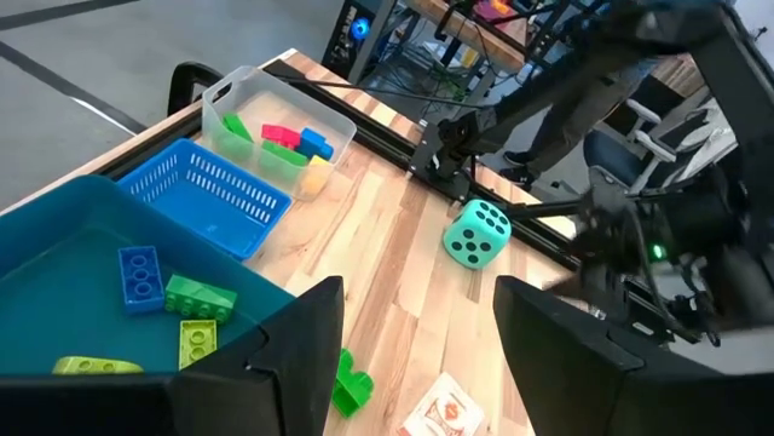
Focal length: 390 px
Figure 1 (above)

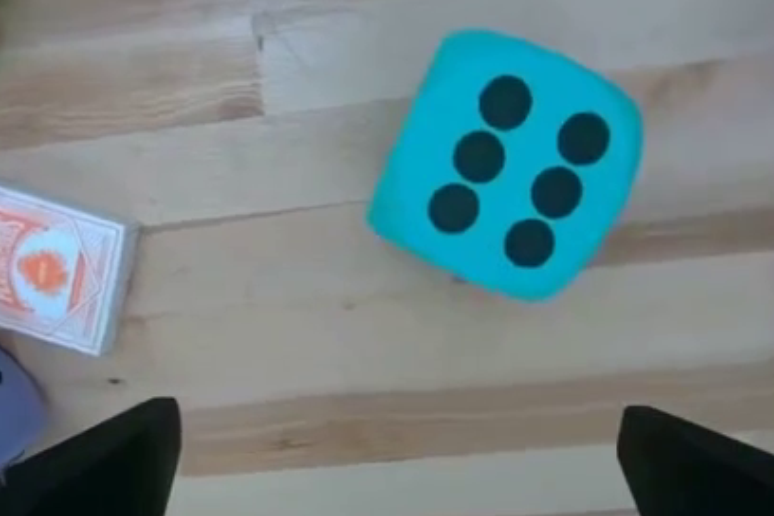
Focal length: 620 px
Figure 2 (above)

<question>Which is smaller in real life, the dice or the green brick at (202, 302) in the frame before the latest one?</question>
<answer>The green brick</answer>
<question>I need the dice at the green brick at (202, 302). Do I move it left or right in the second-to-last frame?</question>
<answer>Left</answer>
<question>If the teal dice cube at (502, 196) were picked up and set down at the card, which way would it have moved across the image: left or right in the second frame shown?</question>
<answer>Left</answer>
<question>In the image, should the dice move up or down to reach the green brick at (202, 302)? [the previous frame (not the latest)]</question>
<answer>Down</answer>
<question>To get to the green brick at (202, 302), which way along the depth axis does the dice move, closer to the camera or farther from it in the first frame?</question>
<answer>Closer</answer>
